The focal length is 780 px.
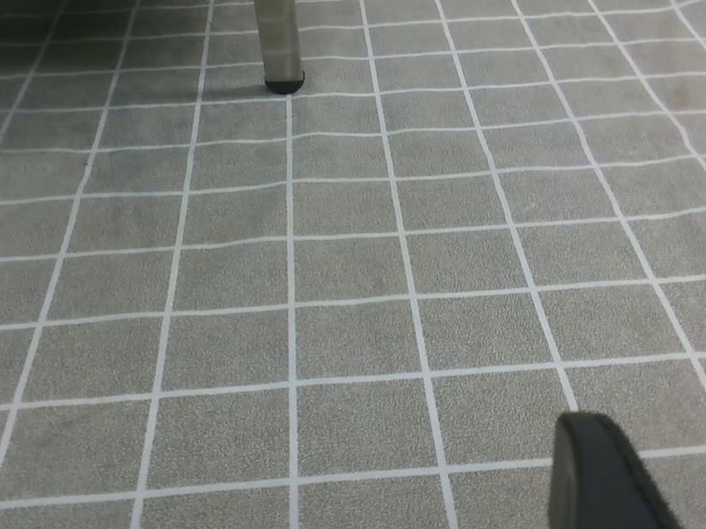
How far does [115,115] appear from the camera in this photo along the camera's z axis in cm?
43.7

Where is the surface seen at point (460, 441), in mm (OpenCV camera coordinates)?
(36, 59, 258)

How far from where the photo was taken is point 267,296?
31.8cm

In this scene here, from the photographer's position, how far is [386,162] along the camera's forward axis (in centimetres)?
38.4

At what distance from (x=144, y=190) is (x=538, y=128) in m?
0.198

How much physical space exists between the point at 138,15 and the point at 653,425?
0.429 metres

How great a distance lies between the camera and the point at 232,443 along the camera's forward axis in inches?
10.41

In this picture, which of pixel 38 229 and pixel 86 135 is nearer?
pixel 38 229

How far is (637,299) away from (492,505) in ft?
0.364

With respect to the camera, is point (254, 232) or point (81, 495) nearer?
point (81, 495)

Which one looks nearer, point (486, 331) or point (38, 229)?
point (486, 331)

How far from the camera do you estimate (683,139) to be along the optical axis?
1.266ft

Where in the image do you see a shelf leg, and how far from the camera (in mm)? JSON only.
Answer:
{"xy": [276, 27], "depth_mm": 423}

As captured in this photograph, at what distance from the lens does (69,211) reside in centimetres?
37.2

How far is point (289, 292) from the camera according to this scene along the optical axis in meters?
0.319

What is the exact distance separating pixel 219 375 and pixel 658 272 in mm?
178

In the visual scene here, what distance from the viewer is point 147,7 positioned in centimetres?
54.4

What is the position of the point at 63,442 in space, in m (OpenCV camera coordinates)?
(-0.100, 0.061, 0.270)
